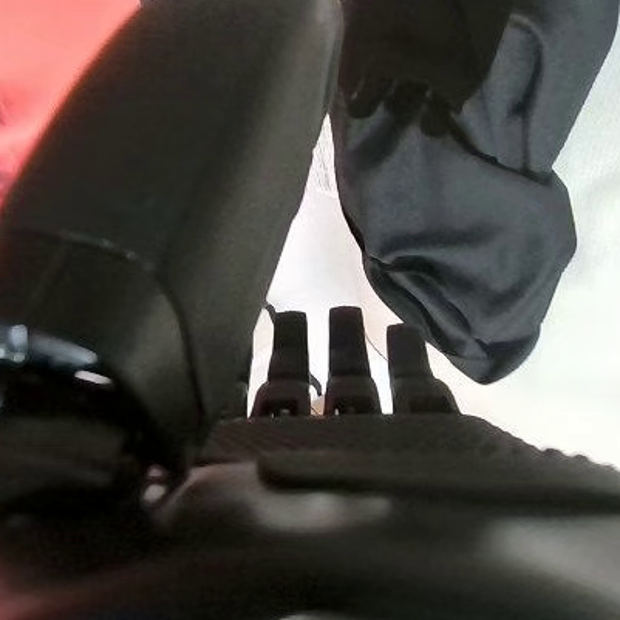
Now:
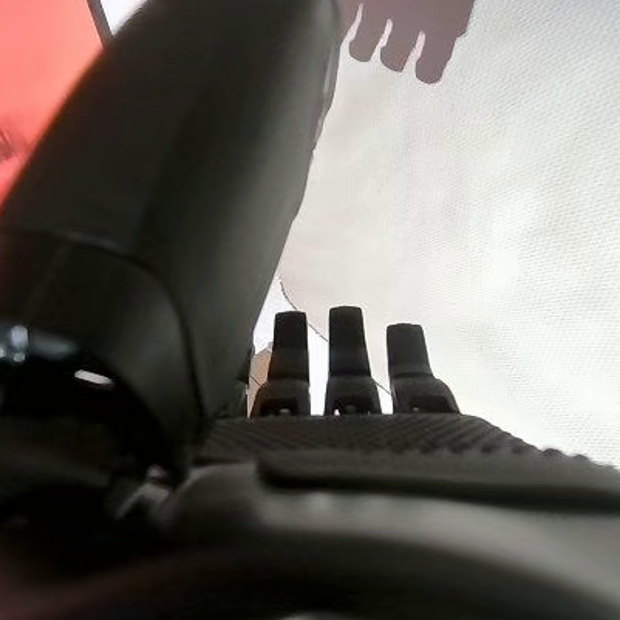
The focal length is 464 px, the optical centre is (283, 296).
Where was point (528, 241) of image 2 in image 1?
out of view
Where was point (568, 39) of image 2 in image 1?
out of view
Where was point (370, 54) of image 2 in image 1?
hidden
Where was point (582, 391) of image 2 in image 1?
out of view
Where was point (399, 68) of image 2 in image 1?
hidden
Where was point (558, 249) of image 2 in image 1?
out of view
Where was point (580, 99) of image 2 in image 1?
out of view
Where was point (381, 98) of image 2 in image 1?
hidden
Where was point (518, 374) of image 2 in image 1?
out of view
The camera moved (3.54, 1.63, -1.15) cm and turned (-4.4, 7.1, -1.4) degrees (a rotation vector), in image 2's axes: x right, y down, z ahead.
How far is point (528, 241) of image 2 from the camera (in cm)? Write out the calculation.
Same point in image 1: out of view, so can't triangulate
Depth by eye ≈ 35.4 cm
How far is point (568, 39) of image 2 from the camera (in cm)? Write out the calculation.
Same point in image 1: out of view, so can't triangulate
Depth by eye ≈ 28.0 cm
